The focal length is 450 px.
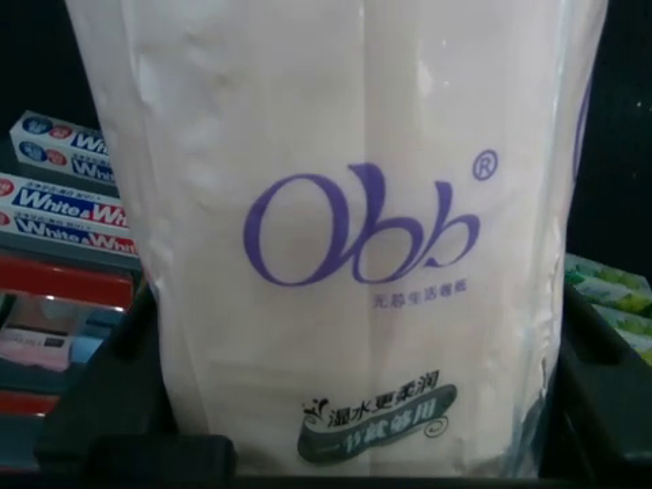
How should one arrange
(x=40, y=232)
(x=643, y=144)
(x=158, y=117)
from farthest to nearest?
(x=643, y=144)
(x=40, y=232)
(x=158, y=117)

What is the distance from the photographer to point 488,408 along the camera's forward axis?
0.245ft

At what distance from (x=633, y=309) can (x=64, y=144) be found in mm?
712

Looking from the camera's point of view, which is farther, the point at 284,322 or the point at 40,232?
the point at 40,232

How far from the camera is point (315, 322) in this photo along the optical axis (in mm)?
64

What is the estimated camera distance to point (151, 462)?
63 millimetres

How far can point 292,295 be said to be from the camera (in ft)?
0.21

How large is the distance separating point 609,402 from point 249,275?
6.0 centimetres

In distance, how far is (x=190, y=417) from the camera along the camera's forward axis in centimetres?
7.4

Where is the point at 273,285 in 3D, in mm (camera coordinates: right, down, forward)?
(-7, 6, 63)

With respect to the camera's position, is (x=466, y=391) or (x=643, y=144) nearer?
(x=466, y=391)

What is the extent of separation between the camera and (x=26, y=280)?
0.41m

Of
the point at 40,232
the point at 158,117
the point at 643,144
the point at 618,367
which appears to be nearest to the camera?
the point at 158,117

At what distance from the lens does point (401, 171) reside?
0.189ft

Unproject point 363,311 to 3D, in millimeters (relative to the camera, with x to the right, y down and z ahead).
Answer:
(5, 10, 64)

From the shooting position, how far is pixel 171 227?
6.2cm

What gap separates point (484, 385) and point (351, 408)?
0.072 ft

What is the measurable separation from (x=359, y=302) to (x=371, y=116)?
25 mm

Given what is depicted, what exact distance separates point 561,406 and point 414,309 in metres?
0.04

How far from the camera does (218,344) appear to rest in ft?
0.22

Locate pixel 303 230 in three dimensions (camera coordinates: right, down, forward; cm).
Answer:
(-0.3, -0.2, 5.9)

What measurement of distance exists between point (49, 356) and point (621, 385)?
32.57 inches

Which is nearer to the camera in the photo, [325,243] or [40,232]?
[325,243]
